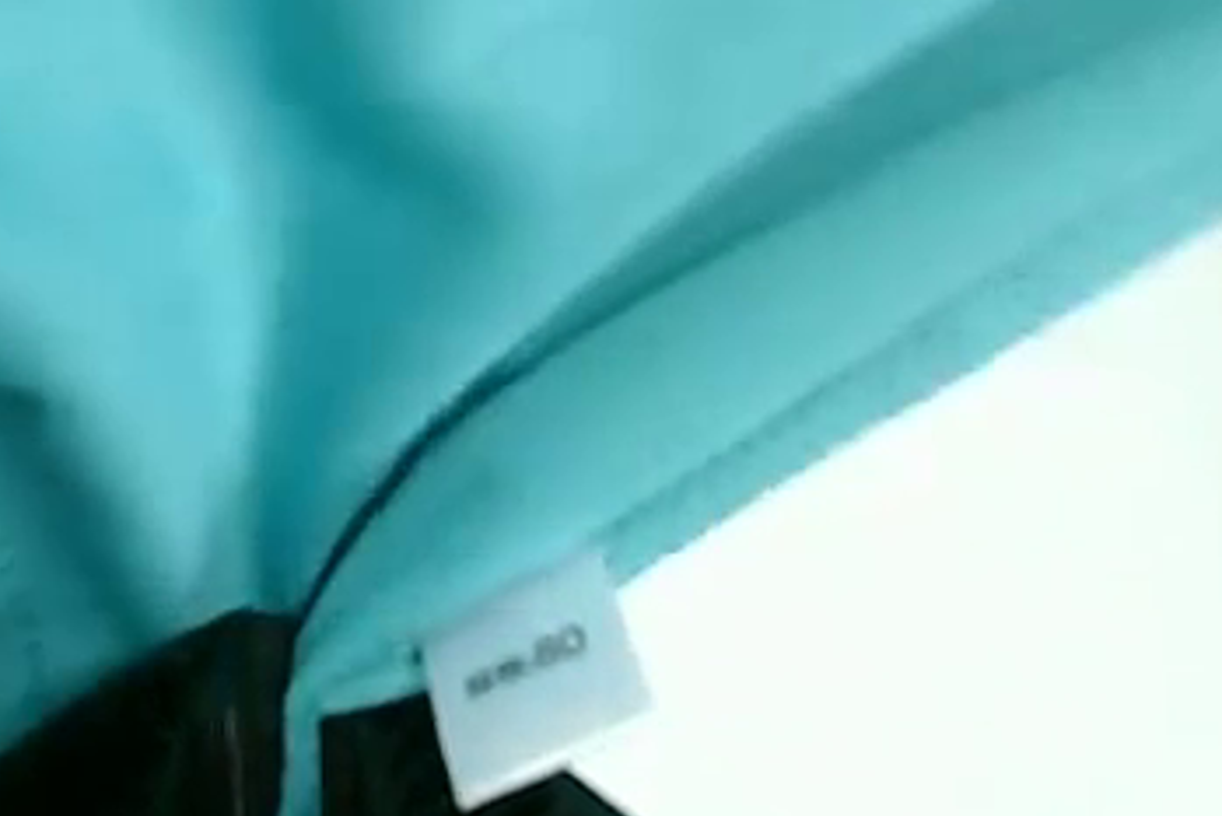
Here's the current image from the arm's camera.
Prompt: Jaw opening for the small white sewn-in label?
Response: around 15 mm

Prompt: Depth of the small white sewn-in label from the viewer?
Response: around 115 mm

